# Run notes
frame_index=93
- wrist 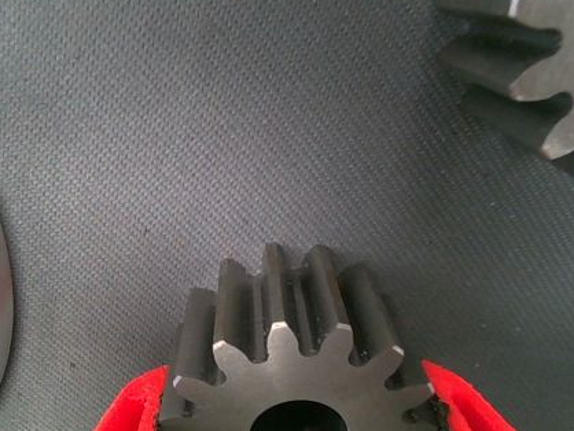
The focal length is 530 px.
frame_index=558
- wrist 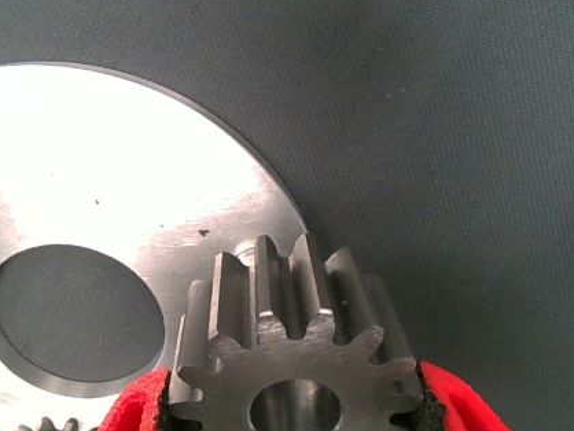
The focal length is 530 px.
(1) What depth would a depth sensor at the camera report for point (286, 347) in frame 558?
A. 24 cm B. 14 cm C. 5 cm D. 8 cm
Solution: D. 8 cm
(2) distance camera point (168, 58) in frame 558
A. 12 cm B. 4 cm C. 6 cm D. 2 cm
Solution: A. 12 cm
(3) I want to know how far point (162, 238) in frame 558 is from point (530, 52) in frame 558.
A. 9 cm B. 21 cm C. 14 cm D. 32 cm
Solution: A. 9 cm
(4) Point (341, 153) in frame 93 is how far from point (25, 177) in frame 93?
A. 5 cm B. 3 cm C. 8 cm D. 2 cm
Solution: A. 5 cm
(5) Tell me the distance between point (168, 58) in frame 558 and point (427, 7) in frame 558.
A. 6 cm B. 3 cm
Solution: A. 6 cm
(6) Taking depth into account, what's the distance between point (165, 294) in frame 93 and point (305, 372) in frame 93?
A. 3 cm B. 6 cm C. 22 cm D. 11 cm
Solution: A. 3 cm
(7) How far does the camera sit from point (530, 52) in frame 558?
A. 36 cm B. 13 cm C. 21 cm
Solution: B. 13 cm
